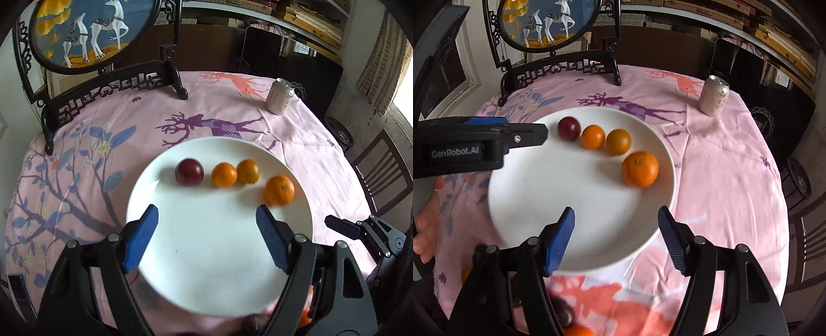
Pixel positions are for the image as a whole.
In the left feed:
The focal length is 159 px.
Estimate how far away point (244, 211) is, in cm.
21.7
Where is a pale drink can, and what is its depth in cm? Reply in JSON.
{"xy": [280, 96], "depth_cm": 34.6}
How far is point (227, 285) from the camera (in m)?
0.152
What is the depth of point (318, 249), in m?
0.064
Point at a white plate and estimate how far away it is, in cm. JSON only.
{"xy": [206, 258], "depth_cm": 17.3}
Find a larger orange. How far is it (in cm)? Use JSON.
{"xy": [279, 190], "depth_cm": 20.5}
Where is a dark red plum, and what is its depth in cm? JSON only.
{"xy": [189, 172], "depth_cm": 20.7}
